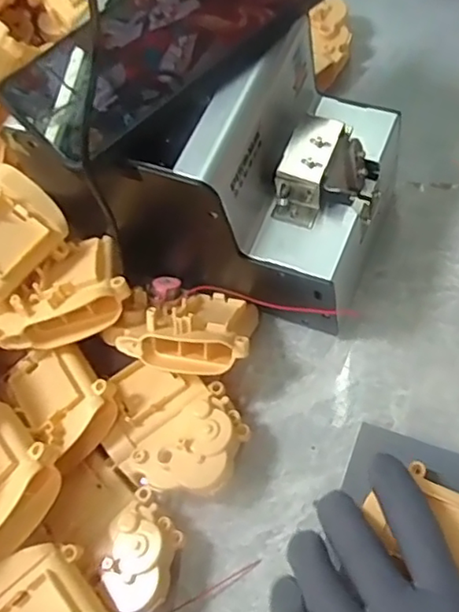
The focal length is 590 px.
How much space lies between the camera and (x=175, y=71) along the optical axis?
29.6 centimetres

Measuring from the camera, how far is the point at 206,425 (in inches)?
13.43

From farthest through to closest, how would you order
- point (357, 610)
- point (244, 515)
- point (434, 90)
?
point (434, 90), point (244, 515), point (357, 610)

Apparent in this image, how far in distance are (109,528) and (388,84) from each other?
38.0 cm

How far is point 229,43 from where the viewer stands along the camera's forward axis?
29.9 centimetres

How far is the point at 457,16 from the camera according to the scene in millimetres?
477

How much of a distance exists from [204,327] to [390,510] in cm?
15.1

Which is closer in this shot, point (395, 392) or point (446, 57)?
point (395, 392)

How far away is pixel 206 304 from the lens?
386 millimetres

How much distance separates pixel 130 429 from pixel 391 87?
1.072 ft

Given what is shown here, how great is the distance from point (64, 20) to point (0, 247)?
0.610ft

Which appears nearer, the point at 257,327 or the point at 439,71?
the point at 257,327

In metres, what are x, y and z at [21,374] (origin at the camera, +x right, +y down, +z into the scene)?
(-0.120, 0.041, 0.364)

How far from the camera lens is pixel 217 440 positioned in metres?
0.34

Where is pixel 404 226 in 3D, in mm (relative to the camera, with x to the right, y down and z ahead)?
(126, -56, 410)

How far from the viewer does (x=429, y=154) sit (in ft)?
1.42

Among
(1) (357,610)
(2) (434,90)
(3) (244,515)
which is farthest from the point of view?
(2) (434,90)

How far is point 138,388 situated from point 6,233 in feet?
0.38

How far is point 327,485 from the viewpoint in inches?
13.77

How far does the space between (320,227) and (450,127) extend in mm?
180

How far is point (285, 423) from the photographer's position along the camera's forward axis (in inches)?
14.57

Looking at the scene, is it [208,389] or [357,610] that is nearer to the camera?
[357,610]

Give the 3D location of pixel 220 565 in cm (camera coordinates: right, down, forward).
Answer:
(-0.4, 15.2, 34.5)
